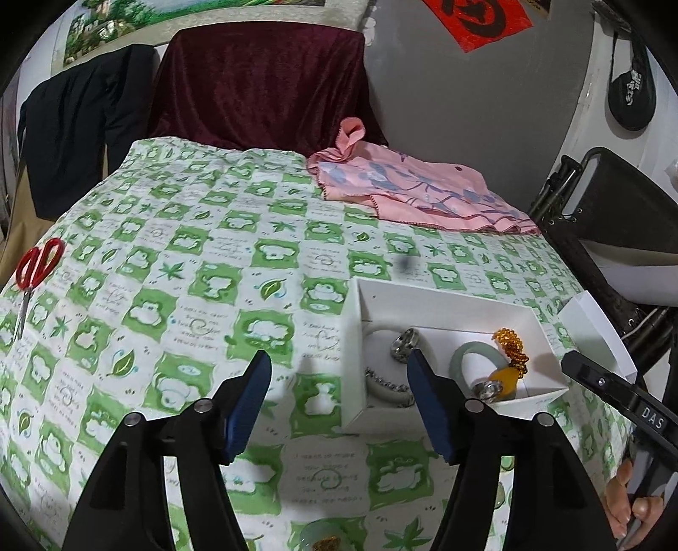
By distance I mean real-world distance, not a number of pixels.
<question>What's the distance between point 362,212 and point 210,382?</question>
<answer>0.278 m.</answer>
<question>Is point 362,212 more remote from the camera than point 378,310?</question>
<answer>Yes.</answer>
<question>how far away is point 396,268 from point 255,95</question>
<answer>0.428 m.</answer>
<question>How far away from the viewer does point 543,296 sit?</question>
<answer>0.314 m.</answer>
